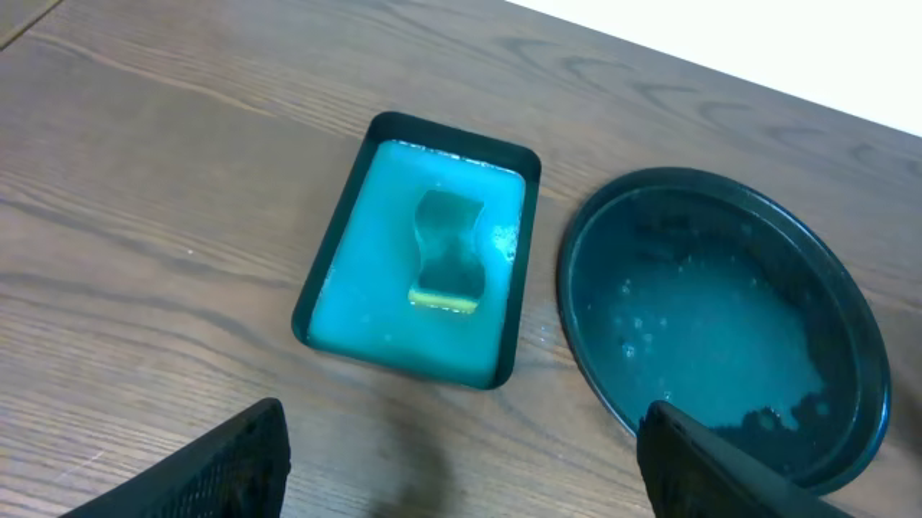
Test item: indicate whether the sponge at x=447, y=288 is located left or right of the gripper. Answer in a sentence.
The side of the gripper that the sponge at x=447, y=288 is on is the left.
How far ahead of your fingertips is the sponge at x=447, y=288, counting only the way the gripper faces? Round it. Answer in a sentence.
Along the tool axis, the sponge at x=447, y=288 sits beyond the tool tip by 12 inches.
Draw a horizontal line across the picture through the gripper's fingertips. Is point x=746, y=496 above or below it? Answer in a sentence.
Point x=746, y=496 appears below the gripper's fingertips in the picture.
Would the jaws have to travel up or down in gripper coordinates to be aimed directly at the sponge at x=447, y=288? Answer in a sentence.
For pointing at the sponge at x=447, y=288, the required vertical shift in the tool frame is down.
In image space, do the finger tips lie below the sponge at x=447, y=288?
Yes.
